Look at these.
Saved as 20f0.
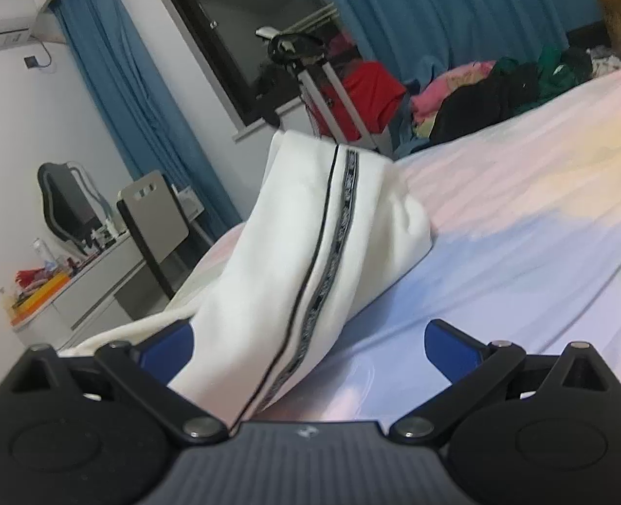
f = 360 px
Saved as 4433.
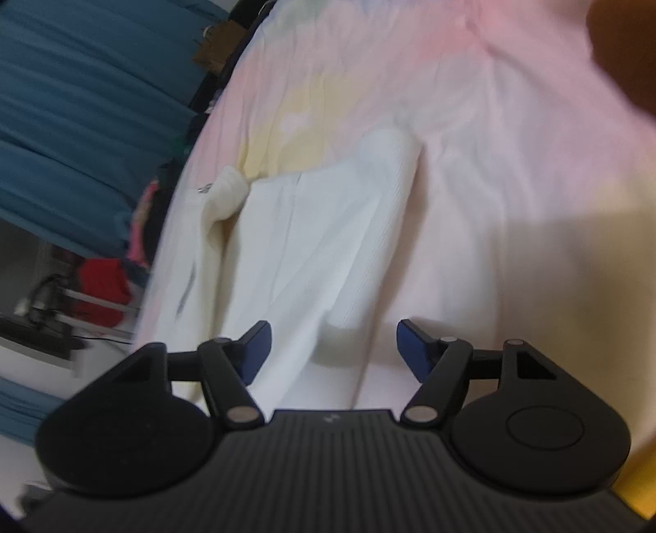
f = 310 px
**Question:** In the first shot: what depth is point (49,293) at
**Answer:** About 1.21 meters.

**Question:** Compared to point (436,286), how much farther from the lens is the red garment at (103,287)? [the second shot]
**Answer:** Roughly 1.00 meters.

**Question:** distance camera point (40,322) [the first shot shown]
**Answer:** Looks like 1.08 meters.

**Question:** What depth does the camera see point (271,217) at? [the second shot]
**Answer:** 0.29 meters from the camera.

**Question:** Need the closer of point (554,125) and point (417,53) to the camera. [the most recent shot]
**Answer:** Point (554,125) is closest.

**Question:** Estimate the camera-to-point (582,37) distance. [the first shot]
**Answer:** The depth is 1.15 meters.

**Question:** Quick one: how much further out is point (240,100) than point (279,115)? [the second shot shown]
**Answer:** Depth difference is 0.12 meters.

